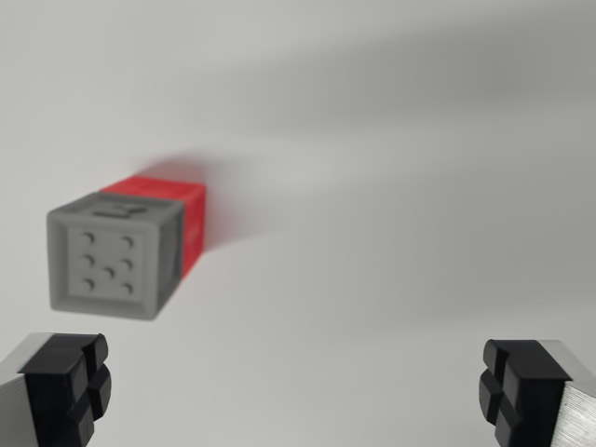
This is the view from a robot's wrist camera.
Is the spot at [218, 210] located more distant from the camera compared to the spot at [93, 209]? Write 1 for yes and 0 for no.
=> 1
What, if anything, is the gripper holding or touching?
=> The gripper is not holding or touching anything.
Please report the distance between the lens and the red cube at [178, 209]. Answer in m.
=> approx. 0.277 m
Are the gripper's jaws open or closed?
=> Wide open
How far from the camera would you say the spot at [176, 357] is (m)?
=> approx. 0.374 m
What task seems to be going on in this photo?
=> Picking up or stacking blocks
